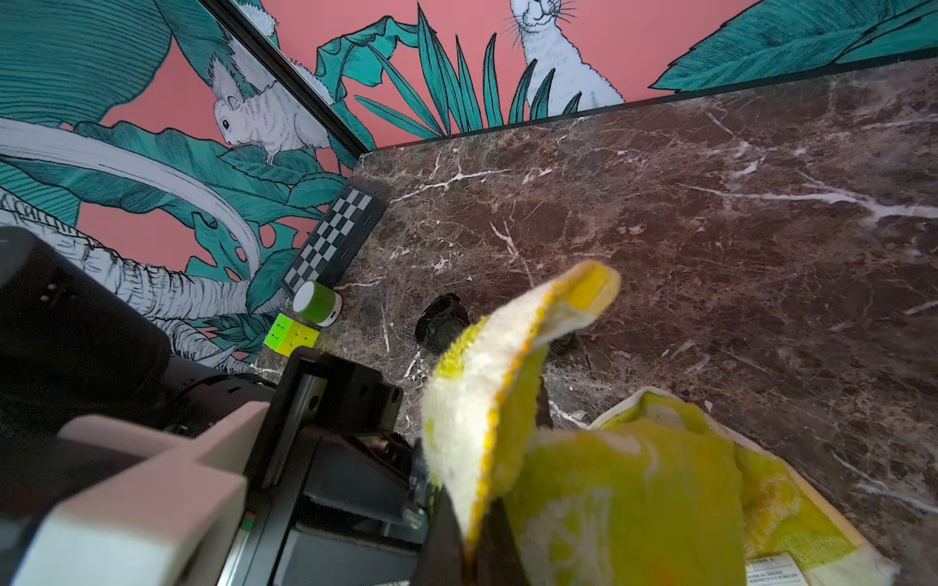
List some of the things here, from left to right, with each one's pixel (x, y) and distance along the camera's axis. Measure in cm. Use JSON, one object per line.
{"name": "yellow green puzzle cube", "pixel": [286, 334], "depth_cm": 54.8}
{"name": "green and white jar", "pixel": [313, 301], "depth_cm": 54.4}
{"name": "checkered chess board box", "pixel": [329, 251], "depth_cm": 61.1}
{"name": "black plastic object", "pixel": [440, 325], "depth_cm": 39.2}

